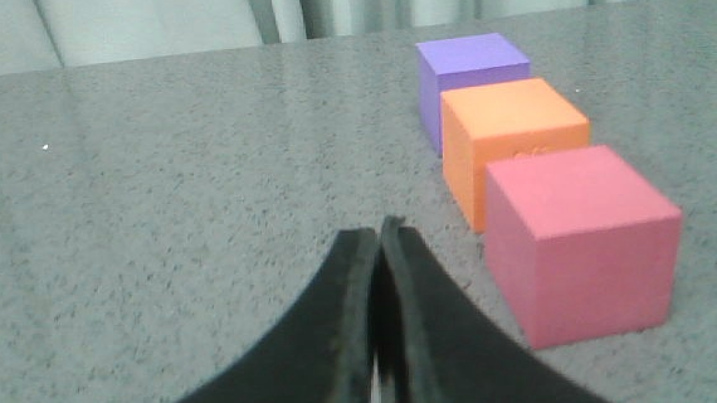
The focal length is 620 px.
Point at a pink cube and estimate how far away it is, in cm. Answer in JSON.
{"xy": [583, 236], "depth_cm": 23.6}
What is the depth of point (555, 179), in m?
0.267
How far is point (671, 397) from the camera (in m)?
0.234
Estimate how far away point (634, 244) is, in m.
0.242
